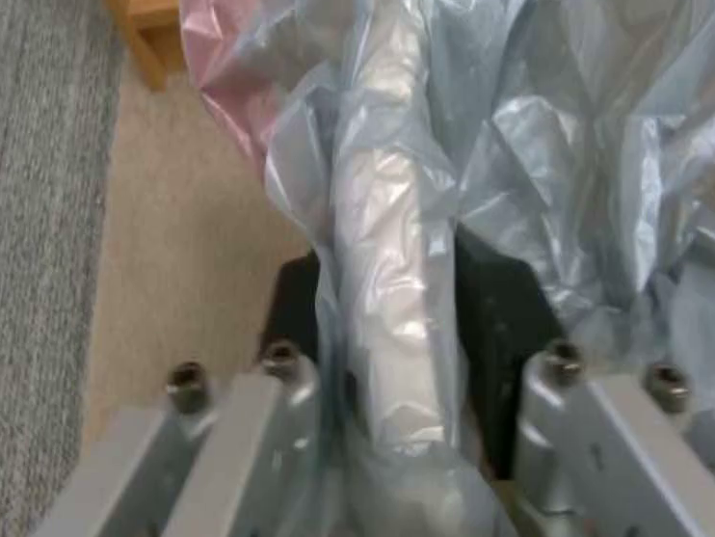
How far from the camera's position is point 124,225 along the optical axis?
38.4 centimetres

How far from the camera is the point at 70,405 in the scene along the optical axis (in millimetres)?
349

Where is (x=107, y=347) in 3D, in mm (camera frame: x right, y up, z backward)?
(-190, -45, -356)

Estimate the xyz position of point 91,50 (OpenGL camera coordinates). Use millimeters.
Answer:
(-255, 156, -441)

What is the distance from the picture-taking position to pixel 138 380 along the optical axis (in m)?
0.347

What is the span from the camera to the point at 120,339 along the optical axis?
35.7cm

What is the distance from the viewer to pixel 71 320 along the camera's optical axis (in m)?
0.367

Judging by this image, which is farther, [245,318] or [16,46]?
[16,46]

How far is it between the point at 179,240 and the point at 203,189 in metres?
0.037

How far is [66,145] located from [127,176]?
7.1 cm

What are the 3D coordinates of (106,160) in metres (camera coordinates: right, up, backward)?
(-0.219, 0.071, -0.405)

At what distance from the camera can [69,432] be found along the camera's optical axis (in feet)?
1.129

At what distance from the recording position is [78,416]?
1.137ft

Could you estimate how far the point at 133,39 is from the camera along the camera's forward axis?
1.222ft

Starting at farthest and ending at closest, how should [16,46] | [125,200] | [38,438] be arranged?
1. [16,46]
2. [125,200]
3. [38,438]

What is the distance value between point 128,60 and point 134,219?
12.7 cm

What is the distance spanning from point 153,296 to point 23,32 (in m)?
0.270

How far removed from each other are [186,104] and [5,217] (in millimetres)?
169

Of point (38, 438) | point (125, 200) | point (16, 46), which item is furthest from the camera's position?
point (16, 46)

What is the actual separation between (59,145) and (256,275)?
0.701 feet

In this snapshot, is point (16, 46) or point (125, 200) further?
point (16, 46)

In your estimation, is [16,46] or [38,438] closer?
[38,438]

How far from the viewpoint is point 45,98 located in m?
0.428
